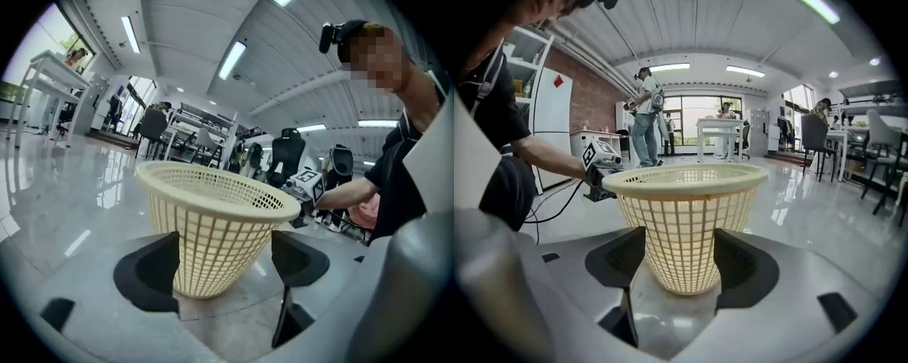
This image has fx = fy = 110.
From the lens, the point at 666,89 is about 3.43 meters away.
Given the point at 626,138 and the point at 704,109, the farther one from the lens is the point at 704,109.
The image puts the point at 605,99 at a depth of 2.21 meters.
The camera sees the point at 697,82 at a depth of 3.25 meters.
The point at 681,101 is at a depth of 3.89 meters.
The scene depth at the point at 765,120 is 3.20 meters.
